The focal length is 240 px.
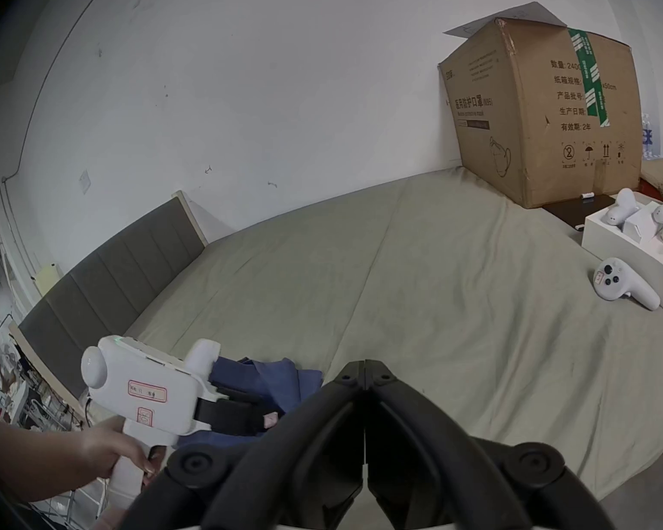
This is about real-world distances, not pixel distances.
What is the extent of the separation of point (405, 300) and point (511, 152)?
0.51m

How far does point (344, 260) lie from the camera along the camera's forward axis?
0.58m

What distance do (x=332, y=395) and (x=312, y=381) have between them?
0.824 ft

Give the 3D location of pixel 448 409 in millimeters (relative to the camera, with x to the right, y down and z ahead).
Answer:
(125, 162, 218)

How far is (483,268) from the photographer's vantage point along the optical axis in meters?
0.37

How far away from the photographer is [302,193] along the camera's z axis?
3.929 ft

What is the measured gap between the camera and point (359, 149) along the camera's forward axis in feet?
3.41

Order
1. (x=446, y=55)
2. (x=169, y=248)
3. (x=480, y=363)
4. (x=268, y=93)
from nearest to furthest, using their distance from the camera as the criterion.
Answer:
(x=480, y=363) → (x=446, y=55) → (x=268, y=93) → (x=169, y=248)

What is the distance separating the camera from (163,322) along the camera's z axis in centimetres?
69.6

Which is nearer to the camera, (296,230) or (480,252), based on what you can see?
(480,252)

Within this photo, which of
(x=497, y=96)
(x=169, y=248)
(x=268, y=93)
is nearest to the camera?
(x=497, y=96)

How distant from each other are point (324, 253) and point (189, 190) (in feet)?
3.68

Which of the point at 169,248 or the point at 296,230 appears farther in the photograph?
the point at 169,248

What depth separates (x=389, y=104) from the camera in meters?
0.90

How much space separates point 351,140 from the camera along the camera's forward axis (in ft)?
3.35

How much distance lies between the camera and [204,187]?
1.25 metres

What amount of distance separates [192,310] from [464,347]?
28.42 inches

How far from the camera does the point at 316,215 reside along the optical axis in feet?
3.23

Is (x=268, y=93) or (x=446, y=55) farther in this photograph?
(x=268, y=93)

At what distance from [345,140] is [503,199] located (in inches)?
29.18

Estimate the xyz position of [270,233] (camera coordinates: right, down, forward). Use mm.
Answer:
(-258, -131, 1010)

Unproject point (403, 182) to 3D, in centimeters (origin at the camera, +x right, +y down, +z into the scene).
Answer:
(30.6, -35.7, 98.2)

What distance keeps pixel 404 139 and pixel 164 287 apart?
135.2 cm
